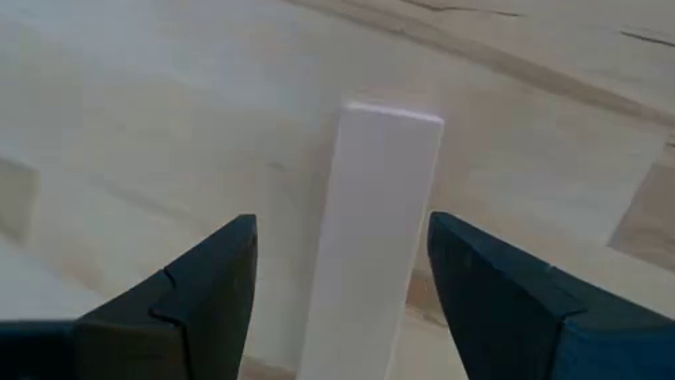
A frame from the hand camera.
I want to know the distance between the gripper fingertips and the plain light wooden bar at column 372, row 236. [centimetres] 3
